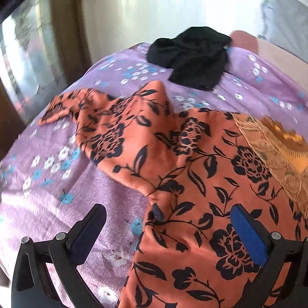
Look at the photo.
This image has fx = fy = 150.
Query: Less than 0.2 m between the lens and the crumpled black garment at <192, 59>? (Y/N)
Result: N
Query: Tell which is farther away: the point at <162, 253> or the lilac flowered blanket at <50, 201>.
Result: lilac flowered blanket at <50, 201>
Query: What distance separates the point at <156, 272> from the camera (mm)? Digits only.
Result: 100
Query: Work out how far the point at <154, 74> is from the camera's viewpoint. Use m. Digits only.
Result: 0.376
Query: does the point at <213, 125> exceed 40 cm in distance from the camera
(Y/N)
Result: N
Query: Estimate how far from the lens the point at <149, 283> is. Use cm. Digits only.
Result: 9.1
